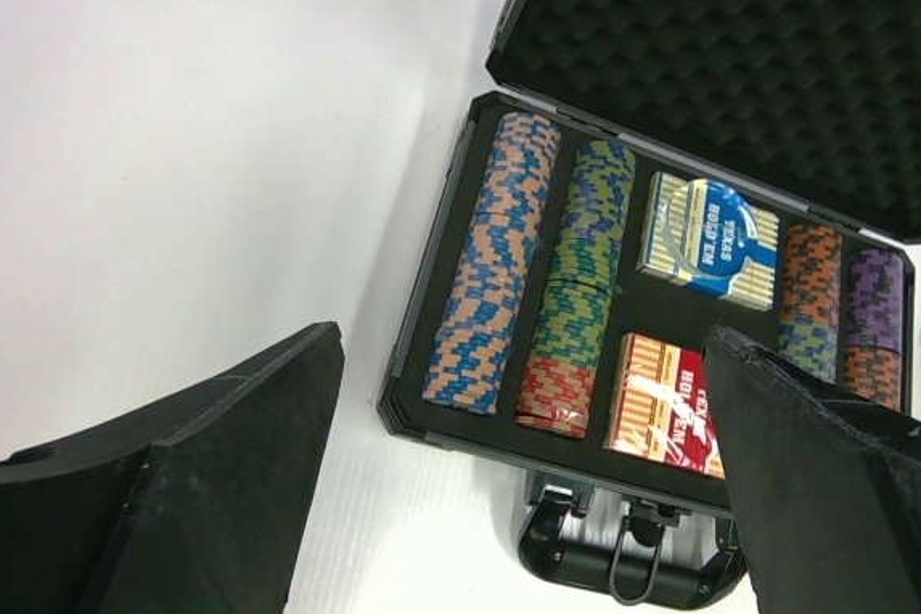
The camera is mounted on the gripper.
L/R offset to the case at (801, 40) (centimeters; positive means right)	15
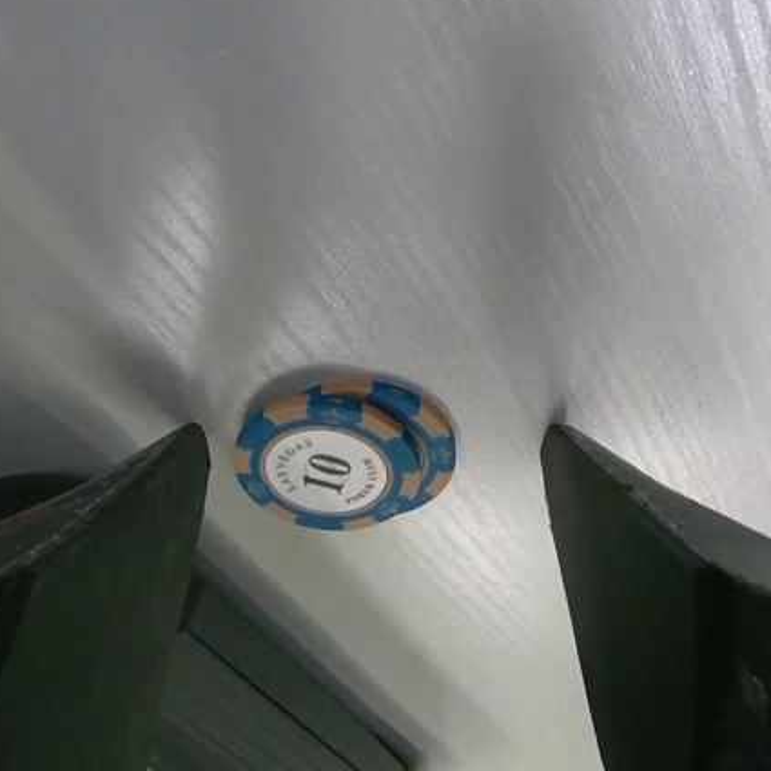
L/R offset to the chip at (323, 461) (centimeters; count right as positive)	-1
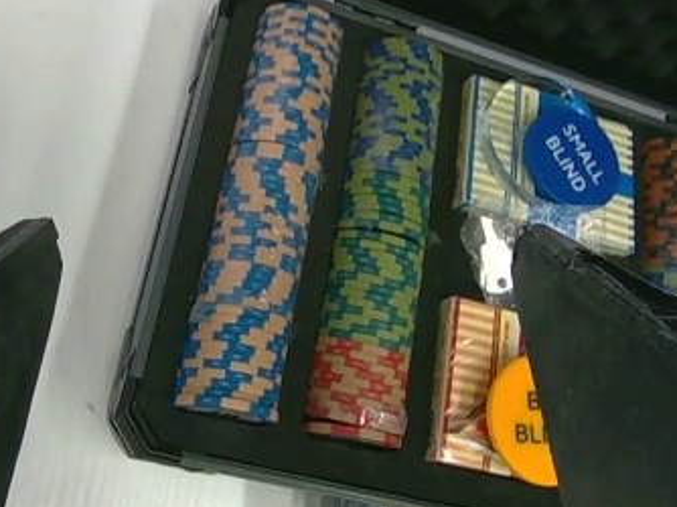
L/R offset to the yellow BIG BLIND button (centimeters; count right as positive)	9
